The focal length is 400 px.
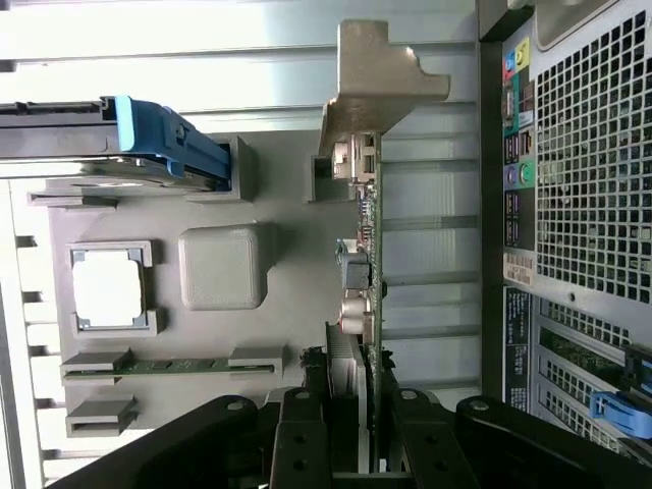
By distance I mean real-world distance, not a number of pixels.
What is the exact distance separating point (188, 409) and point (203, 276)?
0.188m

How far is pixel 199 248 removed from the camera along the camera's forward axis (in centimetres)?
13.7

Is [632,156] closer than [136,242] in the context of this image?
Yes

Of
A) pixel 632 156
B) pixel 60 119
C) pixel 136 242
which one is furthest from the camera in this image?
pixel 136 242

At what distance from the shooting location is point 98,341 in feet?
0.907

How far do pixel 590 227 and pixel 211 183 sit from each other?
0.626 ft

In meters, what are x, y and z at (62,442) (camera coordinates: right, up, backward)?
(-0.196, -0.144, -0.296)

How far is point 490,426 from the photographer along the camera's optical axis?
0.093m

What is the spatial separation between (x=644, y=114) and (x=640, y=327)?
0.082 meters

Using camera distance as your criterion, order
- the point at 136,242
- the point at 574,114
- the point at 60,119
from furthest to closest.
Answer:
the point at 136,242
the point at 574,114
the point at 60,119

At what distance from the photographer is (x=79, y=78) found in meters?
0.272

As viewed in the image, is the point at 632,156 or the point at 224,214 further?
the point at 224,214

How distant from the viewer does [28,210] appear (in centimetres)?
27.9

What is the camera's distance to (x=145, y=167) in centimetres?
14.1

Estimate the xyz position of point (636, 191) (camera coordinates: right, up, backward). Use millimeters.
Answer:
(122, 23, -155)

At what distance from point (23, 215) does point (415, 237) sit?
27.6 centimetres

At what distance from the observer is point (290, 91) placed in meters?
0.273

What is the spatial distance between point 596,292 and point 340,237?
151 mm

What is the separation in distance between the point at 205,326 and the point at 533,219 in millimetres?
221

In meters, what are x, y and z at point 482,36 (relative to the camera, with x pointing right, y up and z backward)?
(0.100, 0.135, -0.251)

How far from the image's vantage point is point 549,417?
0.254 m

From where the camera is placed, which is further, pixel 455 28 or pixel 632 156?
pixel 455 28

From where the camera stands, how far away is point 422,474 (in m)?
0.073
